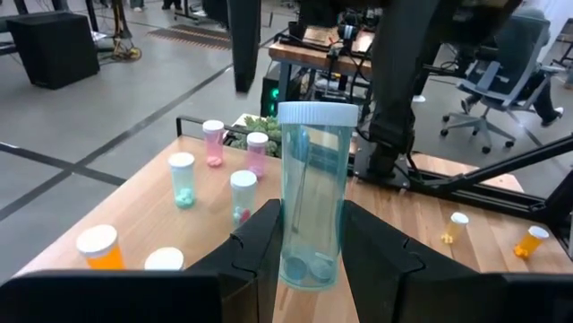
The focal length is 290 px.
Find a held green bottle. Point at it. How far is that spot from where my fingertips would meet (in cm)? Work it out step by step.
Where the fingertips would meet: pixel (315, 214), depth ≈ 11.0 cm
Held green bottle: pixel (313, 192), depth ≈ 9.8 cm
Forward = object depth - fingertip depth = 9.8 - 11.0 = -1.2 cm
Right of the fingertips ≈ -0.1 cm
Down from the fingertips ≈ -0.9 cm
Distance = sqrt(forward^2 + right^2 + down^2) = sqrt((-1.2)^2 + (-0.1)^2 + (-0.9)^2) = 1.5 cm
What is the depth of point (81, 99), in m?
2.55
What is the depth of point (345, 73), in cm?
157.6
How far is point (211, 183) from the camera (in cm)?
38.0
